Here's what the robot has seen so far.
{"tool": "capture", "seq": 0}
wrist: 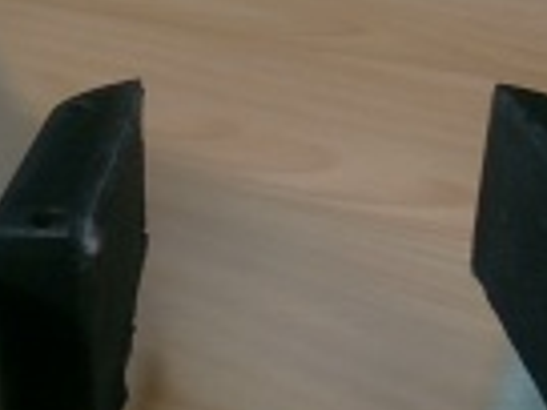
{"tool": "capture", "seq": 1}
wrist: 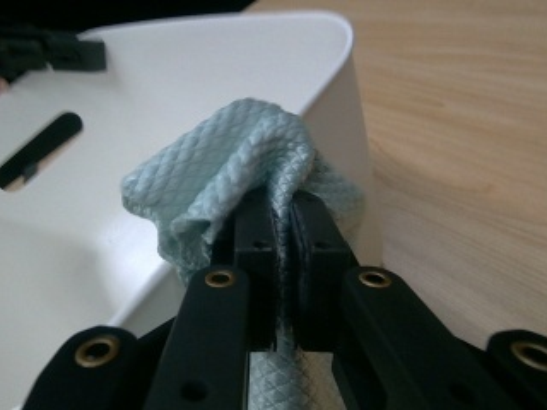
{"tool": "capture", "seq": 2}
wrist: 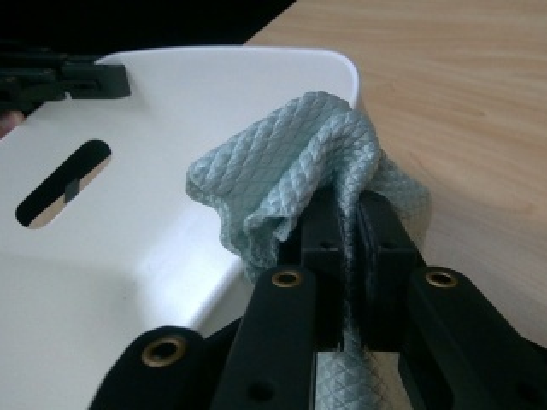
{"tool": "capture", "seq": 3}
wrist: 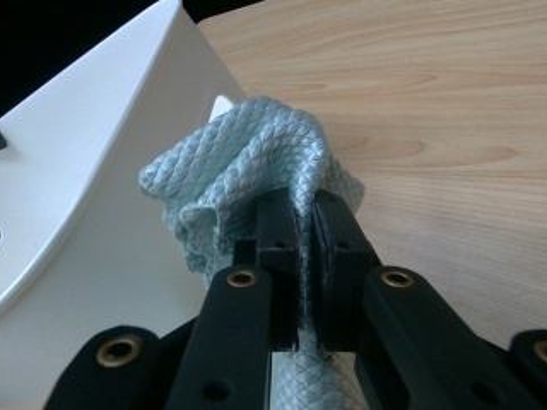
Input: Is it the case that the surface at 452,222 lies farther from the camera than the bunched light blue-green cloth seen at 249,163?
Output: Yes
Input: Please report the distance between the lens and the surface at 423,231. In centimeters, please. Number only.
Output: 20.5
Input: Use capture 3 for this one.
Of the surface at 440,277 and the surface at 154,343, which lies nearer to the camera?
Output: surface at 154,343
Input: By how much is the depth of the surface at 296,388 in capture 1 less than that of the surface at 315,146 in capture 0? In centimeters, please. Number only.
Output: 22.9
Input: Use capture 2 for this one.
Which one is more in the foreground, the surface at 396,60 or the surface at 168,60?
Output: surface at 168,60
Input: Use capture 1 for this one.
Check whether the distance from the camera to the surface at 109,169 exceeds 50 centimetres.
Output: No
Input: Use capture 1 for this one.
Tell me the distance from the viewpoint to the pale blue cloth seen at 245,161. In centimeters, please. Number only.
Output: 9.7
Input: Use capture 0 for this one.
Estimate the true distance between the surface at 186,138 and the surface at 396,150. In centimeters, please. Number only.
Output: 7.9
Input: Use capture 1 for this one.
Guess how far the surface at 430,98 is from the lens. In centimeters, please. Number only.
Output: 32.1
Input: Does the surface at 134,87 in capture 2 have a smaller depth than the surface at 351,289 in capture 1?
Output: No
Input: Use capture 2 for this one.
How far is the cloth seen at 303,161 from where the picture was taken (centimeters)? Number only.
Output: 9.9
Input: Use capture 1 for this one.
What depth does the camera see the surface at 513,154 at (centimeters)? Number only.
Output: 25.8
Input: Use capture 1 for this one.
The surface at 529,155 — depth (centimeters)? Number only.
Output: 25.4
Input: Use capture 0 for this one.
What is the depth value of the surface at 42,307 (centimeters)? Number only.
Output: 7.3
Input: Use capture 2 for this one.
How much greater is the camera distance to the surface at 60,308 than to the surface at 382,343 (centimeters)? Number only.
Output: 20.6
